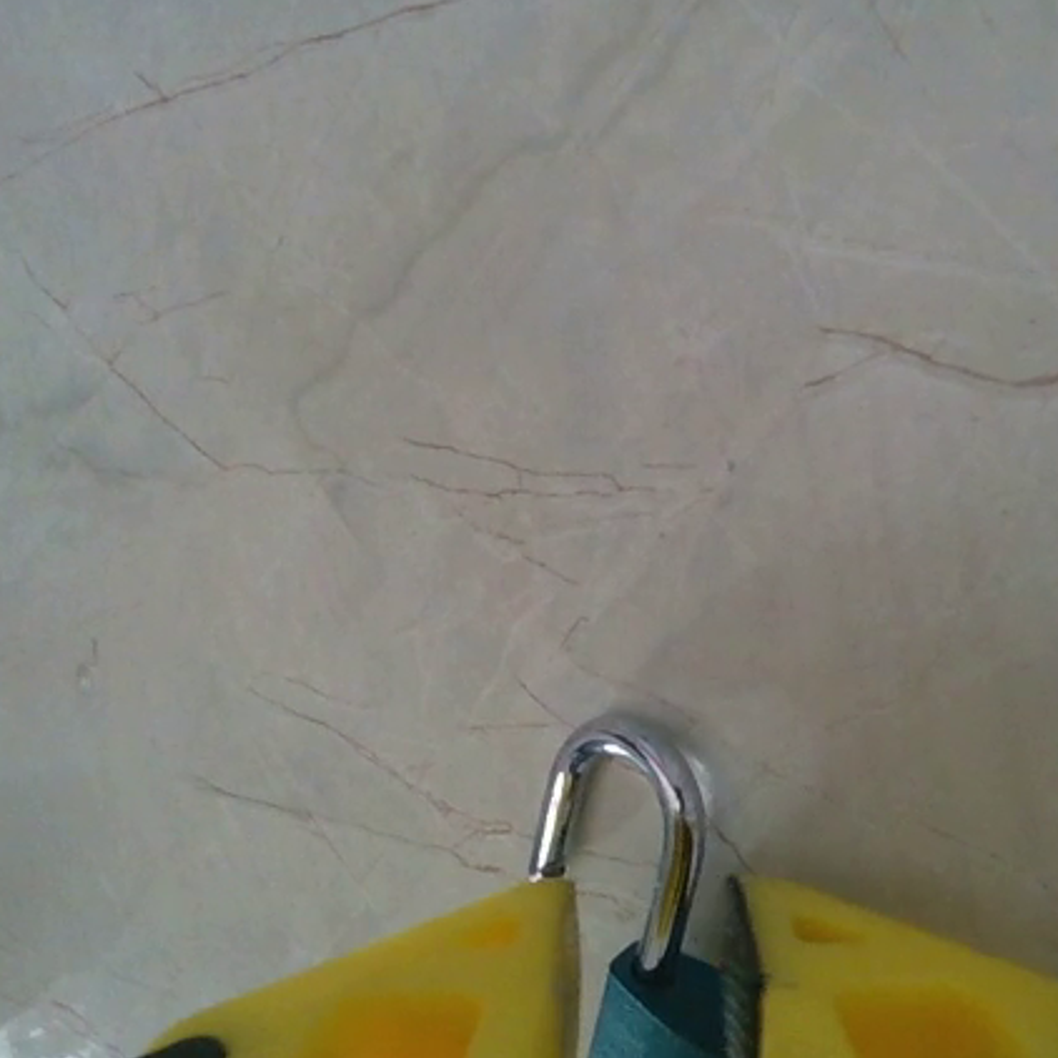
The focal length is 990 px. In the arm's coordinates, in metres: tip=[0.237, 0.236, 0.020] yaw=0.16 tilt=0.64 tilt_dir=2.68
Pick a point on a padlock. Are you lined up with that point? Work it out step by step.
Padlock: at (645, 1039)
Spot straight below the gripper: (690, 901)
Gap right in the image ≈ -0.002 m
Gap up in the image ≈ -0.013 m
Image right, in the arm's axes = (cos(yaw), sin(yaw)) = (cos(0.16), sin(0.16)) = (0.987, 0.159)
Image up, in the arm's axes = (-sin(yaw), cos(yaw)) = (-0.159, 0.987)
Move = gap right * image right + gap up * image up = -0.002 * (0.987, 0.159) + (-0.013) * (-0.159, 0.987) = (0.000, -0.013) m
Goal = tip + move = (0.237, 0.236) + (0.000, -0.013) = (0.237, 0.223) m
Distance to move = sqrt(0.000^2 + (-0.013)^2) = 0.013 m
Lined up (within 0.02 m)? 0.013 < 0.02, so yes
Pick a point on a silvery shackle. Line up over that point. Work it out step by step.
Silvery shackle: at (620, 808)
Spot straight below the gripper: (690, 901)
Gap right in the image ≈ -0.011 m
Gap up in the image ≈ 0.006 m
Image right, in the arm's axes = (cos(yaw), sin(yaw)) = (cos(0.16), sin(0.16)) = (0.987, 0.159)
Image up, in the arm's axes = (-sin(yaw), cos(yaw)) = (-0.159, 0.987)
Move = gap right * image right + gap up * image up = -0.011 * (0.987, 0.159) + 0.006 * (-0.159, 0.987) = (-0.012, 0.004) m
Goal = tip + move = (0.237, 0.236) + (-0.012, 0.004) = (0.225, 0.240) m
Distance to move = sqrt((-0.012)^2 + 0.004^2) = 0.013 m
Lined up to begin with (within 0.02 m)? 0.013 < 0.02, so yes
